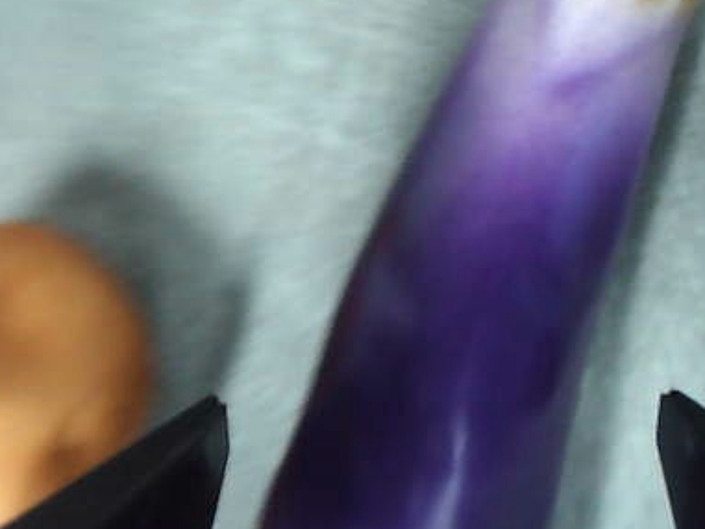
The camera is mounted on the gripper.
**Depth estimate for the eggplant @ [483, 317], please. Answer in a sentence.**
The range from the camera to the eggplant @ [483, 317] is 4 inches.

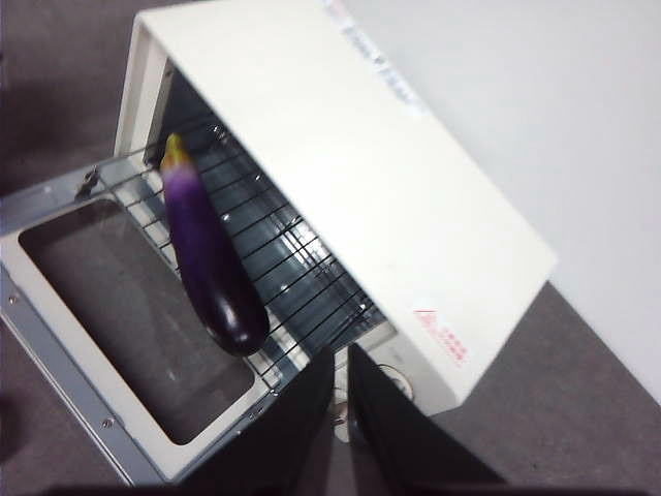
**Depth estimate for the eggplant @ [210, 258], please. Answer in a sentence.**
The range from the camera to the eggplant @ [210, 258] is 14 inches.

